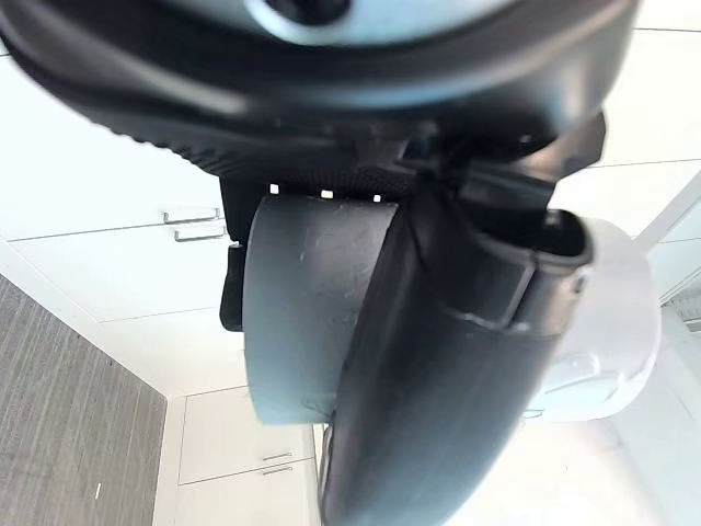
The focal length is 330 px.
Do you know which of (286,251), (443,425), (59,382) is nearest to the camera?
(443,425)

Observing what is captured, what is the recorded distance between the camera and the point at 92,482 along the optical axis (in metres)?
1.114

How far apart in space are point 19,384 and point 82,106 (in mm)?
1285

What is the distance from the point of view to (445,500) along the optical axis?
0.075 metres

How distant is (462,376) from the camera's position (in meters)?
0.060

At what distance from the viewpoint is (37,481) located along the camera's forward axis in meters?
0.907

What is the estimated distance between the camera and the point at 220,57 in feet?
0.153

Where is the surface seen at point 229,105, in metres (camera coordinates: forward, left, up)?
(0.050, 0.020, 0.025)

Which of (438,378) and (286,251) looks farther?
(286,251)

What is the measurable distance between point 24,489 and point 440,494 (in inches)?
52.07

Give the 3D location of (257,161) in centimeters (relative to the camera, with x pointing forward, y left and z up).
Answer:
(6.7, 2.2, 2.3)

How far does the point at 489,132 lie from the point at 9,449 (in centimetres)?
131.6

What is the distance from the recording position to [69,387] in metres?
1.089

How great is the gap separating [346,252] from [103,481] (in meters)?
1.597

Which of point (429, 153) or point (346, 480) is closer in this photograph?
point (429, 153)

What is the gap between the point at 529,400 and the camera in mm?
68

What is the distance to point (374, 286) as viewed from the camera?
72 mm

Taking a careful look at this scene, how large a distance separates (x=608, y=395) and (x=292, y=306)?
0.096 m

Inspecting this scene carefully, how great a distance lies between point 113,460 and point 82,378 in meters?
0.345

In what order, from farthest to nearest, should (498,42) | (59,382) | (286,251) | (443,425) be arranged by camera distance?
(59,382) > (286,251) > (443,425) > (498,42)

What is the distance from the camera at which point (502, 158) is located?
56mm

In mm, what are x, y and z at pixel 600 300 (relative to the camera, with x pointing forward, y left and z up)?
(97, -68, -7)
